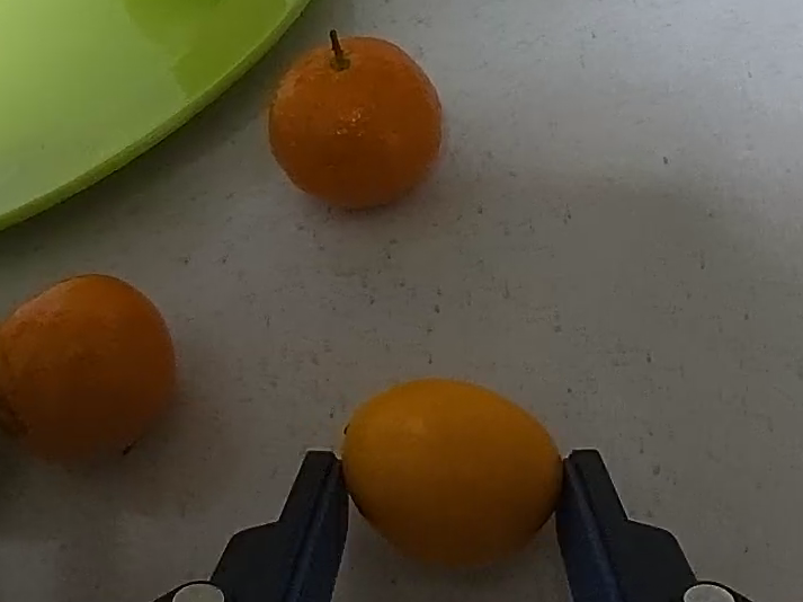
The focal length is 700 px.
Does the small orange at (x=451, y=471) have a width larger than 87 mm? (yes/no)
no
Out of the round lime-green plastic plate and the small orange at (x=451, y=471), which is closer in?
The small orange, I think.
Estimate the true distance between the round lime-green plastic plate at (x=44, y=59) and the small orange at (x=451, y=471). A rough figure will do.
My estimate is 217 mm.
